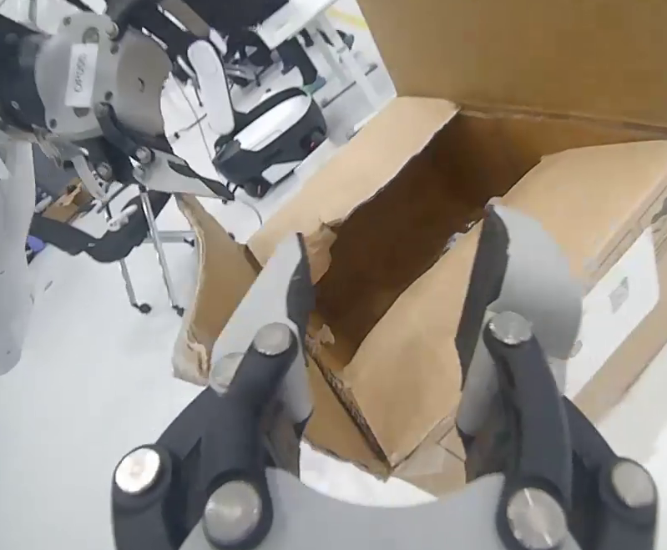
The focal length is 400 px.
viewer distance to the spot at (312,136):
2.263 meters
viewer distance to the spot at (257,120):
2.243 meters
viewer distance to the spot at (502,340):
0.079 meters
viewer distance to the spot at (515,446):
0.063 meters
